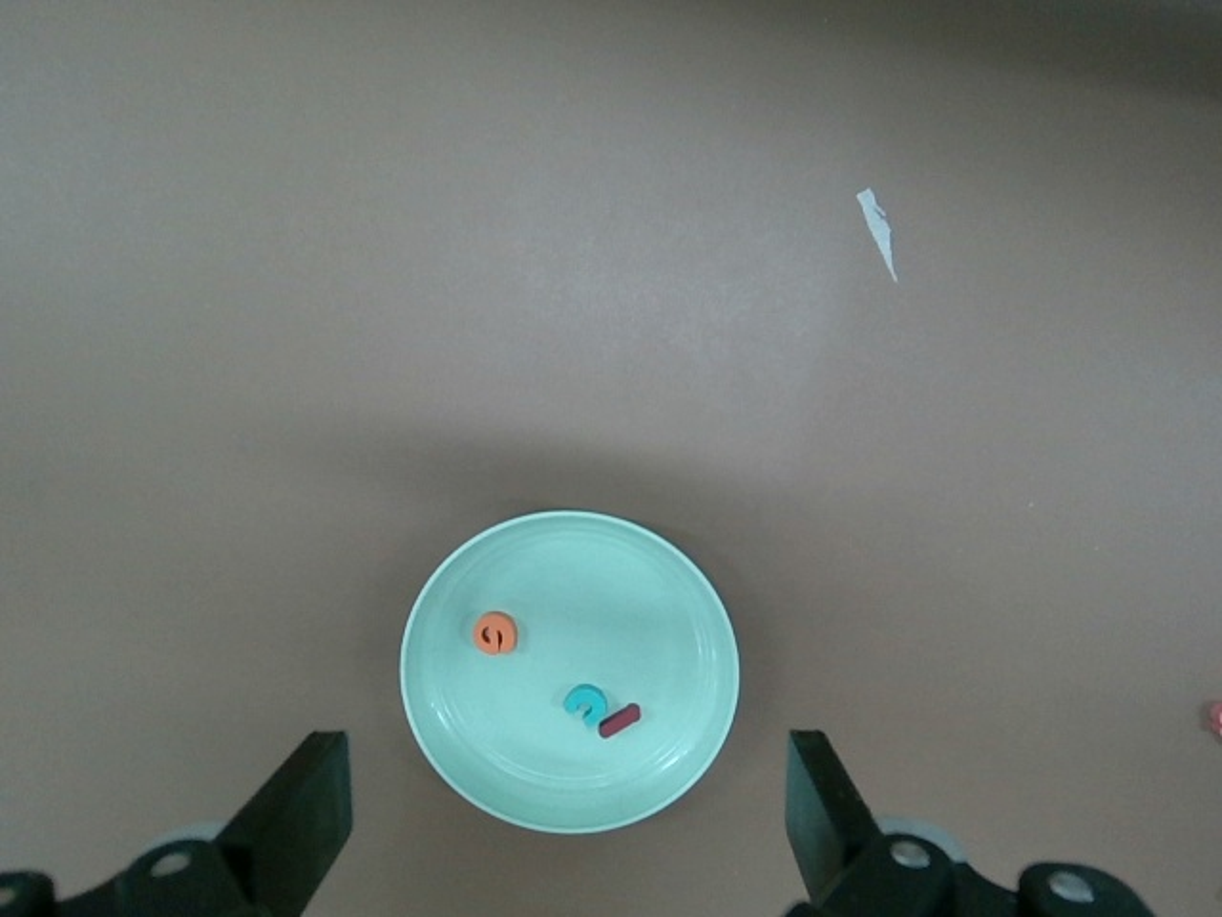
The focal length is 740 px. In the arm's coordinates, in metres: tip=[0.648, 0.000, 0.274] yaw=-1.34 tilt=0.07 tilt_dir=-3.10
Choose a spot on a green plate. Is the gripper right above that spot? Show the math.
Green plate: pixel (617, 616)
Where the gripper would land: (606, 497)
Offset right in the picture ≈ 0.005 m
Offset up in the picture ≈ -0.071 m
Picture right, in the arm's axes = (cos(yaw), sin(yaw)) = (cos(-1.34), sin(-1.34)) = (0.229, -0.973)
Picture up, in the arm's axes = (-sin(yaw), cos(yaw)) = (0.973, 0.229)
Move = offset right × picture right + offset up × picture up = 0.005 × (0.229, -0.973) + (-0.071) × (0.973, 0.229) = (-0.068, -0.021) m
Target = tip + move = (0.648, 0.000) + (-0.068, -0.021) = (0.580, -0.021) m
Length of the move = √((-0.068)² + (-0.021)²) = 0.071 m
Lined up (within 0.02 m)? 0.071 ≥ 0.02, so no
